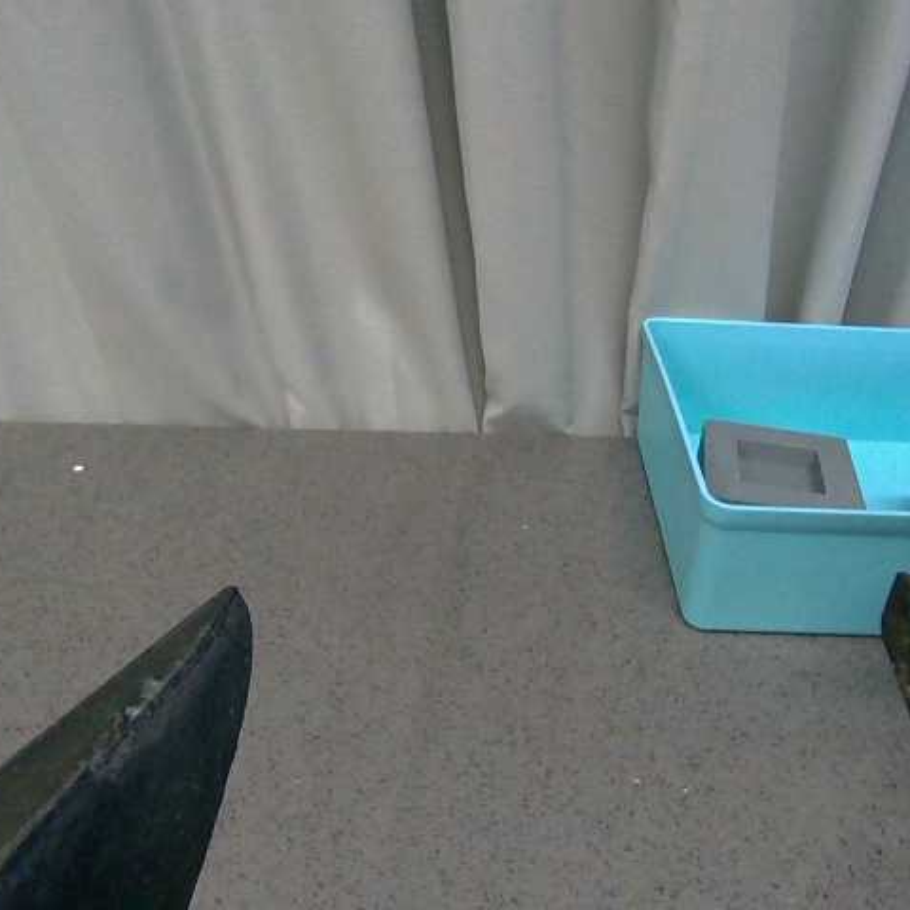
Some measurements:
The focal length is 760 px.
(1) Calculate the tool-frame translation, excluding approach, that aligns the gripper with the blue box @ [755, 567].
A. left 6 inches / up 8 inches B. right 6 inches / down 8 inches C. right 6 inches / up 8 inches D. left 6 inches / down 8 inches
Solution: B.
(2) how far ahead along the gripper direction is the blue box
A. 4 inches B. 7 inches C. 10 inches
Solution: C.
